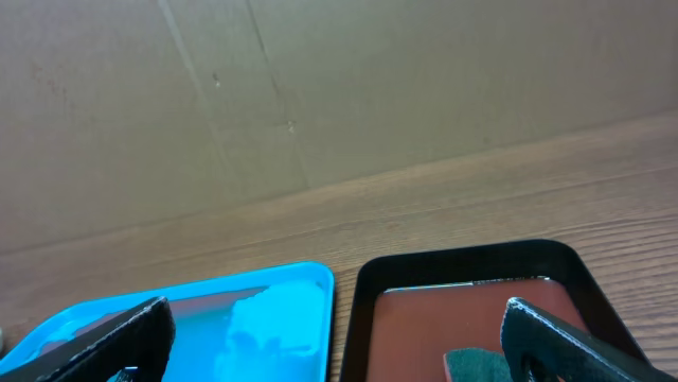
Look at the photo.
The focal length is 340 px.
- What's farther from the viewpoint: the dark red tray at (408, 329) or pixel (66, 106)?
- Pixel (66, 106)
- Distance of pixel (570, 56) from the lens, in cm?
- 51.9cm
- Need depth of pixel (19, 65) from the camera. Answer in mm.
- 617mm
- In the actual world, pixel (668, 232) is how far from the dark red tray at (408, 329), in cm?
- 26.6cm
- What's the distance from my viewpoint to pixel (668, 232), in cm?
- 32.4cm
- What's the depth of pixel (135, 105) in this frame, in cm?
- 62.6cm
